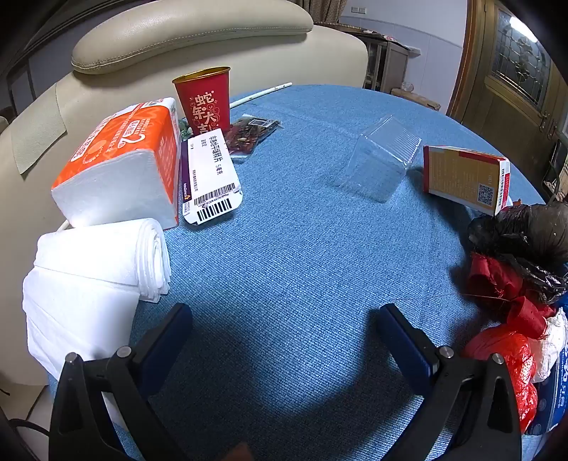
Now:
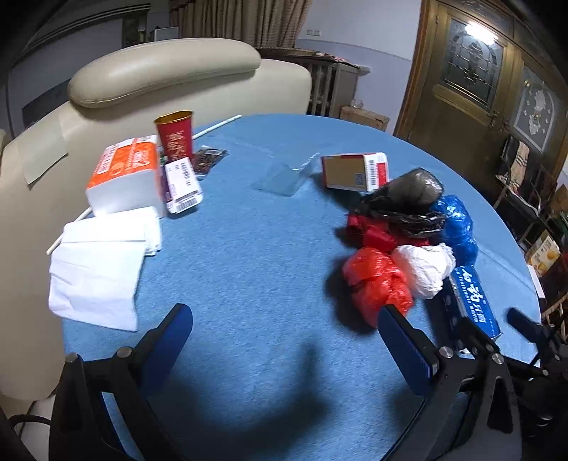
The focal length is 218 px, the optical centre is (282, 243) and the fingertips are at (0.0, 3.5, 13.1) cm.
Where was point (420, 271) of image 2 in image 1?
[546, 360]
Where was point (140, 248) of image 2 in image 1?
[129, 300]
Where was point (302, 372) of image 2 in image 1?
out of view
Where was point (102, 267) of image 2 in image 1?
[75, 326]
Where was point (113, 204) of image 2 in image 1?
[93, 211]
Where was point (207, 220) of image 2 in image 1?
[250, 238]
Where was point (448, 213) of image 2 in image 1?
out of view
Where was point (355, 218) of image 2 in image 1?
[485, 261]
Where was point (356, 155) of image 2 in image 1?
[485, 157]
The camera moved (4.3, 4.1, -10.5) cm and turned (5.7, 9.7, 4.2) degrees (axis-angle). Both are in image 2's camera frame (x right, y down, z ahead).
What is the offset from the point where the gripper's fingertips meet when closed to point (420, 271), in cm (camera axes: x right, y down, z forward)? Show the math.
Match in image 1: (546, 360)
Lens distortion: too large to triangulate
Depth by eye ~ 16.1 cm
Right of the camera ~ 11.9 cm
Down from the camera ~ 2.5 cm
Offset = (right, down, depth) - fingertips = (11.9, 2.5, 16.1) - (0.0, 3.5, 13.1) = (11.9, -1.0, 3.0) cm
Would the fingertips close on that exact spot? no
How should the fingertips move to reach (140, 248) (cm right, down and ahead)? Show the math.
Match in image 1: (129, 300)
Lens distortion: too large to triangulate
Depth by eye ~ 18.1 cm
Right of the camera ~ -13.9 cm
Down from the camera ~ 0.5 cm
Offset = (right, down, depth) - fingertips = (-13.9, 0.5, 18.1) - (0.0, 3.5, 13.1) = (-13.9, -3.0, 5.0) cm
Would the fingertips close on that exact spot? no
